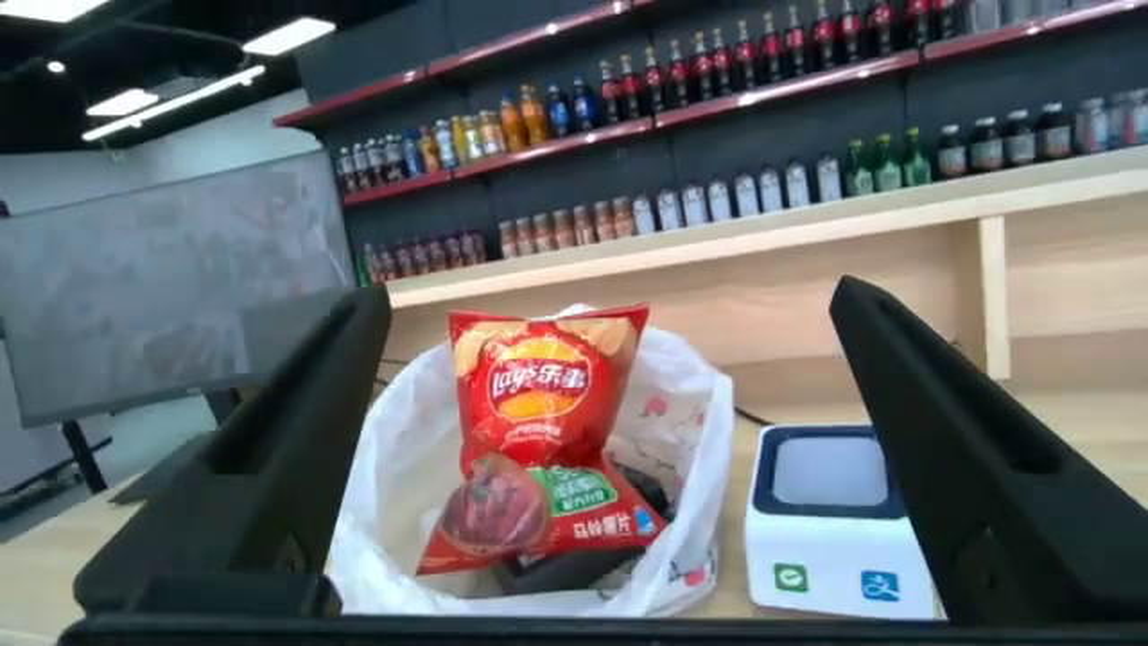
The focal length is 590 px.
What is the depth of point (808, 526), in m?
0.319
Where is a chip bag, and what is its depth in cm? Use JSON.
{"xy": [544, 501], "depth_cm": 34.9}
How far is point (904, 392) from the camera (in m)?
0.099
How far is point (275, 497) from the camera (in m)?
0.074
